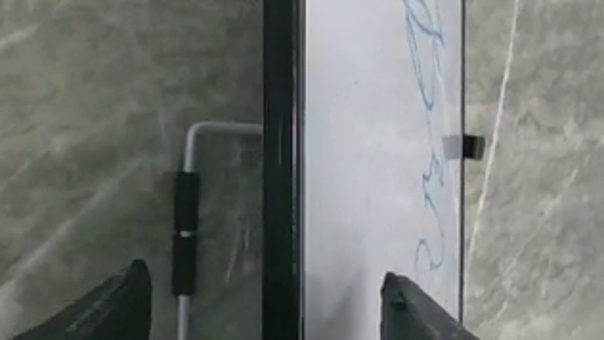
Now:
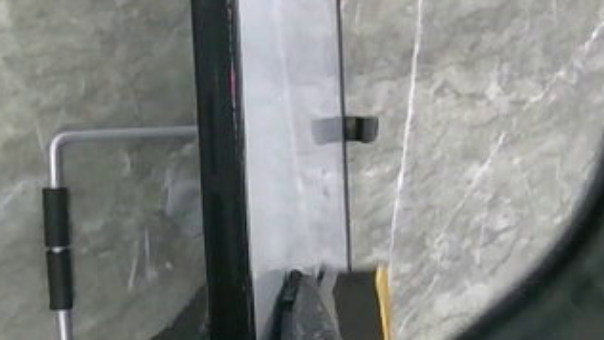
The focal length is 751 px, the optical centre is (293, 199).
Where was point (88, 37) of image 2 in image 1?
[216, 24]
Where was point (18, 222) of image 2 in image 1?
[130, 199]
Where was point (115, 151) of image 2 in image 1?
[230, 141]
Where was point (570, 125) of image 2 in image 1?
out of view
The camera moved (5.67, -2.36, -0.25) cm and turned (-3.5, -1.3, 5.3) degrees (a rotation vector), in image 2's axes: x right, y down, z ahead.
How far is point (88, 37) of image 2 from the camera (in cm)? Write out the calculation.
Match in image 1: (216, 24)
Lens distortion: small
Without the rotation = (216, 24) rotated by (3.5, 1.3, -5.3) degrees = (214, -17)
Disparity in x = 214 - 88 = 126 px
Pixels from centre = 214 - 293 = -79 px
Depth = (focal length * move right - pixels from centre * move ahead) / disparity = (751 * 5.67 - (-79) * (-0.25)) / 126 = (4258.17 - 19.75) / 126 = 4238.42 / 126 = 33.6 cm
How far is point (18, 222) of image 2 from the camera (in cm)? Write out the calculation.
Match in image 1: (130, 199)
Lens distortion: small
Without the rotation = (130, 199) rotated by (3.5, 1.3, -5.3) degrees = (146, 167)
Disparity in x = 146 - 18 = 128 px
Pixels from centre = 146 - 293 = -147 px
Depth = (focal length * move right - pixels from centre * move ahead) / disparity = (751 * 5.67 - (-147) * (-0.25)) / 128 = (4258.17 - 36.75) / 128 = 4221.42 / 128 = 33.0 cm
